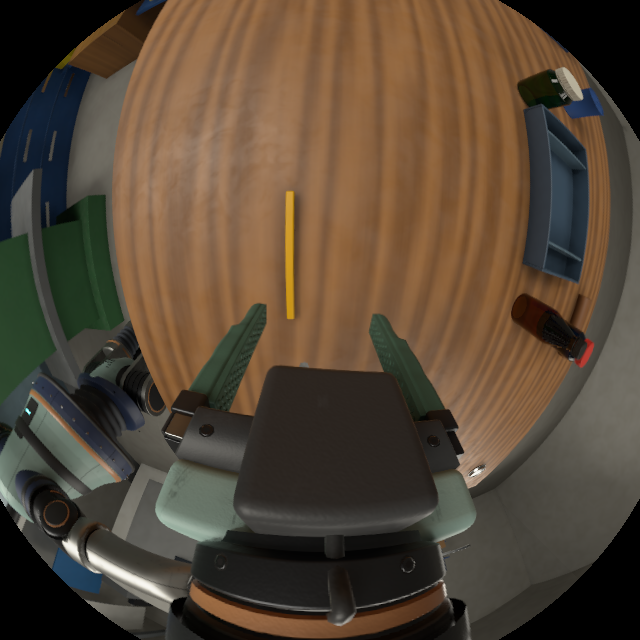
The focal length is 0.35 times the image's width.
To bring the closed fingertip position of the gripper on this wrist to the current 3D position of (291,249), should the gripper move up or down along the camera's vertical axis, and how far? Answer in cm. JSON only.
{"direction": "up", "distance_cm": 8.1}

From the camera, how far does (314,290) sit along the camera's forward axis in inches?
10.99

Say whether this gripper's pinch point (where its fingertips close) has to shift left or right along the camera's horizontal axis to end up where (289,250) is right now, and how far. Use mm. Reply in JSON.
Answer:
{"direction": "left", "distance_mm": 35}

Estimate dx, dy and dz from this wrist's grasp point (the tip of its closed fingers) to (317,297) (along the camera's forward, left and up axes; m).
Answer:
(0.115, 0.003, 0.028)

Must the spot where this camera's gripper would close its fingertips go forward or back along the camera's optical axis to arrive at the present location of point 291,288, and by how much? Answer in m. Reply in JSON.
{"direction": "forward", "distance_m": 0.098}

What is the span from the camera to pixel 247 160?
0.20 meters

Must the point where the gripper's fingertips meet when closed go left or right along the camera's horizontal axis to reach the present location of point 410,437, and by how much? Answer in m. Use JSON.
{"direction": "right", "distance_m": 0.017}

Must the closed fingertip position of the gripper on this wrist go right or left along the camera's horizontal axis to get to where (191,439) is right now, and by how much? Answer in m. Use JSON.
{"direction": "left", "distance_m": 0.035}

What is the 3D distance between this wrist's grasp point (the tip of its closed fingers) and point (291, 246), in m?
0.12

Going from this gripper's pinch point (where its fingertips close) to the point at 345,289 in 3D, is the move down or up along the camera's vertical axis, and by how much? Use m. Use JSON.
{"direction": "up", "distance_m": 0.038}

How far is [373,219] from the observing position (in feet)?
0.79

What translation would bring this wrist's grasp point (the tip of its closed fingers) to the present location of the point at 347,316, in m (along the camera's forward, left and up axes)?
(0.127, -0.038, 0.004)

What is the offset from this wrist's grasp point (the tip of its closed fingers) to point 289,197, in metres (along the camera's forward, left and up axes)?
(0.052, 0.034, 0.136)

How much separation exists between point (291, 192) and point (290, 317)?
0.507ft

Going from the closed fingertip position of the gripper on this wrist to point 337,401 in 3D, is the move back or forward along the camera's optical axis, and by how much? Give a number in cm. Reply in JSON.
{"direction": "back", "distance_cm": 12.8}

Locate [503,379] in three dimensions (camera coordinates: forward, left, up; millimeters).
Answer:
(368, -418, -136)

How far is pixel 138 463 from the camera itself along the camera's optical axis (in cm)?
255.0

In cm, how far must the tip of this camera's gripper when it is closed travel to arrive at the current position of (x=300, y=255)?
12.1
